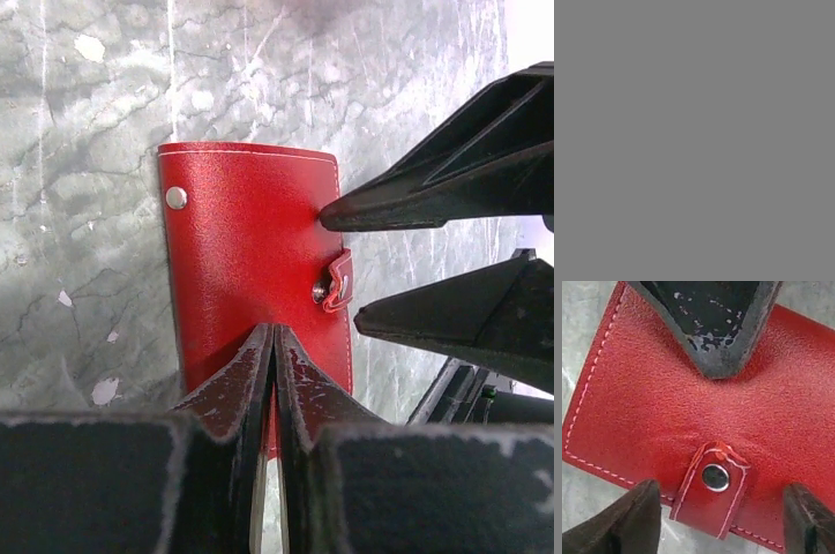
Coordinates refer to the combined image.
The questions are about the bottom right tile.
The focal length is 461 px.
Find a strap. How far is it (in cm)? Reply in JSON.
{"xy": [715, 478], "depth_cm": 15.3}
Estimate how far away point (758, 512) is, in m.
0.161
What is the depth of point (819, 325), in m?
0.152
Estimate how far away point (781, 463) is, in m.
0.156
